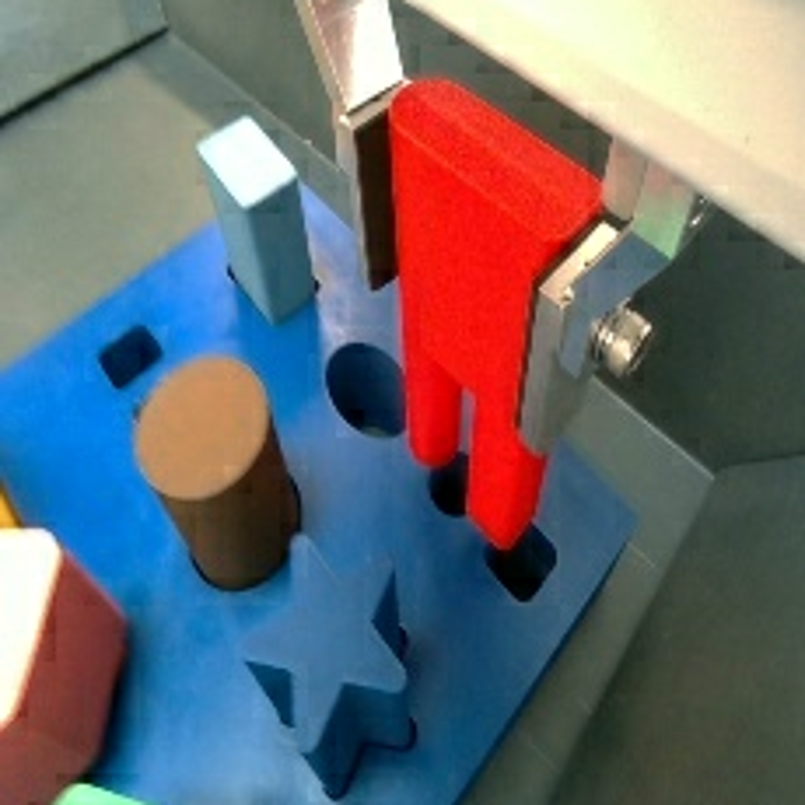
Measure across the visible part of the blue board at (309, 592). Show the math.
Actual size: about 22.9 cm
Opposite edges: (52, 339), (481, 762)
Size in the image = sqrt((481 - 52)^2 + (762 - 339)^2) = 602 px
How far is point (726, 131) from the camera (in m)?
0.06
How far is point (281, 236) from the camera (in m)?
0.23
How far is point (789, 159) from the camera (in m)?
0.06
